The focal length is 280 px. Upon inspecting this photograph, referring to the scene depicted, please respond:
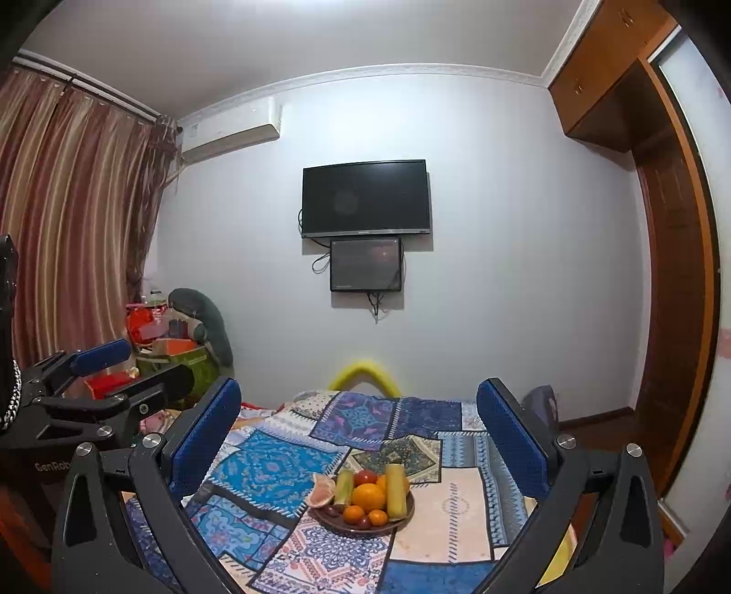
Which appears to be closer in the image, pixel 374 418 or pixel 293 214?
pixel 374 418

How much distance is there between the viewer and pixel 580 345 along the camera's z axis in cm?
136.4

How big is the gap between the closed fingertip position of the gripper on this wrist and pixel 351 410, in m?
0.76

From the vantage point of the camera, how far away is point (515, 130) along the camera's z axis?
1.35 m

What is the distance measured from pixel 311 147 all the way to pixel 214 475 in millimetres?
1773

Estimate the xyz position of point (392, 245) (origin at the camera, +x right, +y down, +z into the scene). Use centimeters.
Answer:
(19.1, -30.7, 147.1)

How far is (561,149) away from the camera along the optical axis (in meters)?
1.30

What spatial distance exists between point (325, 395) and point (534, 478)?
0.86 m

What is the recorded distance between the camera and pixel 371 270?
1.50 m

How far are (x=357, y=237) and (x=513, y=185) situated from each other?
39.25 inches

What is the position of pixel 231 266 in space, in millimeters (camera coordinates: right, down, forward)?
(-826, -241, 1736)

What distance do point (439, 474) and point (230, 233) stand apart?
1799 millimetres

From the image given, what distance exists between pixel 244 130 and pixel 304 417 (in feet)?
5.83

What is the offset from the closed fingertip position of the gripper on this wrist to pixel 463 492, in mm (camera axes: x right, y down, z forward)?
(213, 344, 316)

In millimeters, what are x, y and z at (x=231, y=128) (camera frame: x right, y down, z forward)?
(-872, -1215, 1555)

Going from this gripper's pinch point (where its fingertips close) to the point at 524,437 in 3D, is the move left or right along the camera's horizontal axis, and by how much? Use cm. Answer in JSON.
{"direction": "right", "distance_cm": 6.2}

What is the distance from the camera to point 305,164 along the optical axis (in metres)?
1.61

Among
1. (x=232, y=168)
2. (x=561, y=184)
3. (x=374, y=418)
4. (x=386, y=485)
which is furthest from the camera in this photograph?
(x=232, y=168)

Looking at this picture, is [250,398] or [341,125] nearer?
[341,125]

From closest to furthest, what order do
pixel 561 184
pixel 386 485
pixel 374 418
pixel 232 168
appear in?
pixel 386 485, pixel 374 418, pixel 561 184, pixel 232 168

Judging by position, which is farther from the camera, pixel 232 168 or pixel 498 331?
pixel 232 168

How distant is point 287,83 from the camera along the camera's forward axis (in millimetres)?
1587

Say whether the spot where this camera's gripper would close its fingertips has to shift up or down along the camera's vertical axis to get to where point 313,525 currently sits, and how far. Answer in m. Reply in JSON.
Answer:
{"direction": "down", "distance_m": 0.352}

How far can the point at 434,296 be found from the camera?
1.52m

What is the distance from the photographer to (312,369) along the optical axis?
5.490ft

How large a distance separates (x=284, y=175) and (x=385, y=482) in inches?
68.43

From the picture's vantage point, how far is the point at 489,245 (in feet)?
4.74
